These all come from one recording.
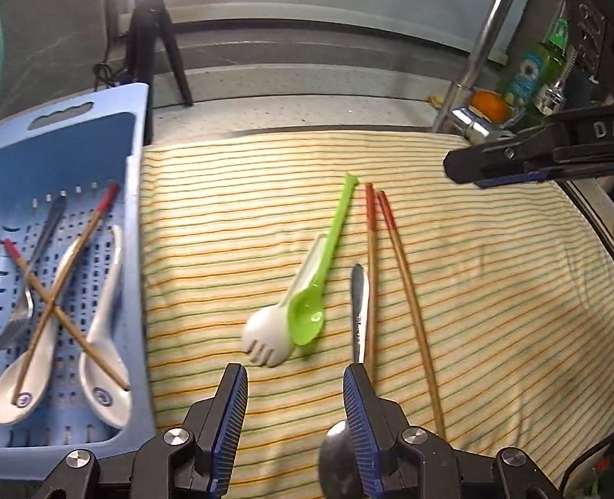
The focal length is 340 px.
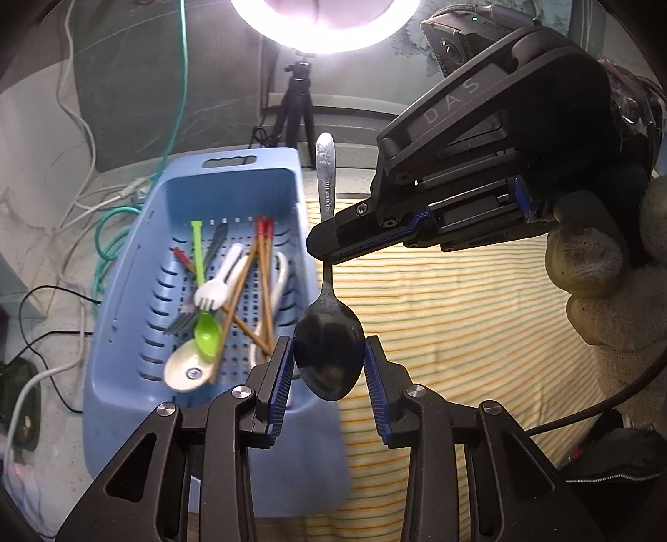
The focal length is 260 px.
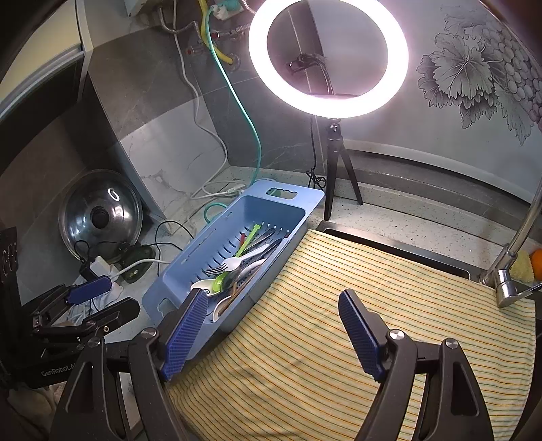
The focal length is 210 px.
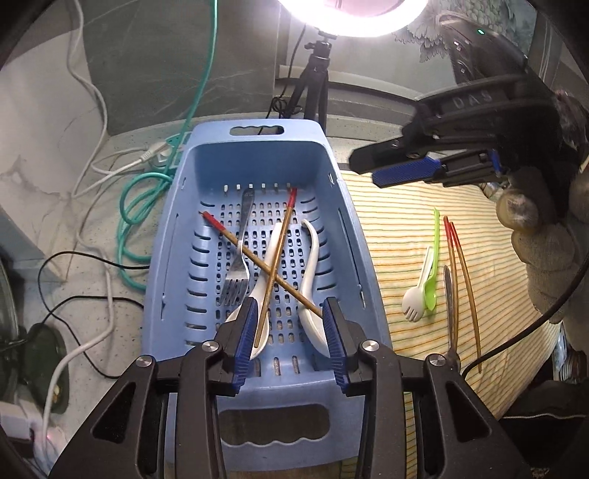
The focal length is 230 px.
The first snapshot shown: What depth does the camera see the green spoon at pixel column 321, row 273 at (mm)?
222 mm

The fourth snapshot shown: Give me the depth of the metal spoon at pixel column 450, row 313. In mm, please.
203 mm

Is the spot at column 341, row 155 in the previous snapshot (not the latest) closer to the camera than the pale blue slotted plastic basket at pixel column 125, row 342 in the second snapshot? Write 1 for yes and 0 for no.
0

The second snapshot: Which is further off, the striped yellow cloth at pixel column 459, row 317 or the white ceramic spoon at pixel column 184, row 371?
the striped yellow cloth

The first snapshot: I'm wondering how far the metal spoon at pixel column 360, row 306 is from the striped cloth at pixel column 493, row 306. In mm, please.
116 mm

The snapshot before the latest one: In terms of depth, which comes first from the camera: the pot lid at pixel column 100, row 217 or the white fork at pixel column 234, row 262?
the white fork

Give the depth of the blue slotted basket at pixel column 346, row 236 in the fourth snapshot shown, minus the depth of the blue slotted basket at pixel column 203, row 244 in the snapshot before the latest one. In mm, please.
-204 mm

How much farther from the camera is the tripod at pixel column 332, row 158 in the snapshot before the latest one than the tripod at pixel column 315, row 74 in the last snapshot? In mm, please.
110 mm

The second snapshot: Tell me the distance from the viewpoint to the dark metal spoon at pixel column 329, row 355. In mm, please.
108 mm

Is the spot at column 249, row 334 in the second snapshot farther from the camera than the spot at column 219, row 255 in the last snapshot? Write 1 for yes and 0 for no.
0

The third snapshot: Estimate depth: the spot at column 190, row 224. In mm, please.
570 mm

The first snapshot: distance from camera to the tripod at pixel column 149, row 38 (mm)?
273 mm

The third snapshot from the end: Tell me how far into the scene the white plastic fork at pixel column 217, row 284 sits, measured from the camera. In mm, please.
230 mm

